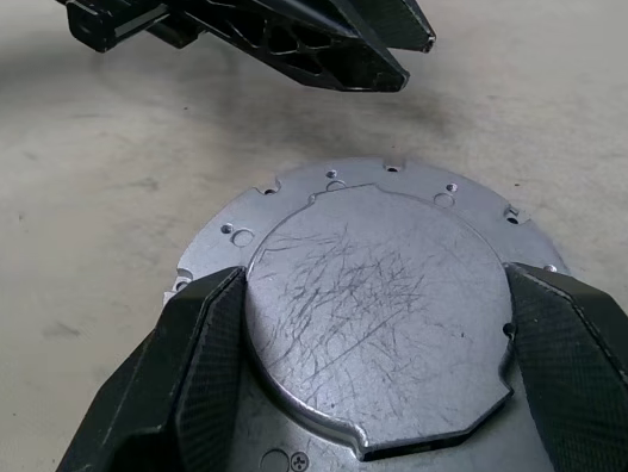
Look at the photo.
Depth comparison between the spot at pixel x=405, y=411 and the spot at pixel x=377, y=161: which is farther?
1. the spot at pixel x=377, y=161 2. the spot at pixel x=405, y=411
1. the spot at pixel x=377, y=161
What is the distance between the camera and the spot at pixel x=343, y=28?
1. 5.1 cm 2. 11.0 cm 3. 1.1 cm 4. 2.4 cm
2. 11.0 cm
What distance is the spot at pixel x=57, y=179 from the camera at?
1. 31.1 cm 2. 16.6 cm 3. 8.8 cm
2. 16.6 cm
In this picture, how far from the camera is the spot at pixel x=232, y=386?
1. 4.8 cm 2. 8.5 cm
2. 8.5 cm
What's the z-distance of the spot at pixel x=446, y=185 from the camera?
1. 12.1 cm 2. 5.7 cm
1. 12.1 cm
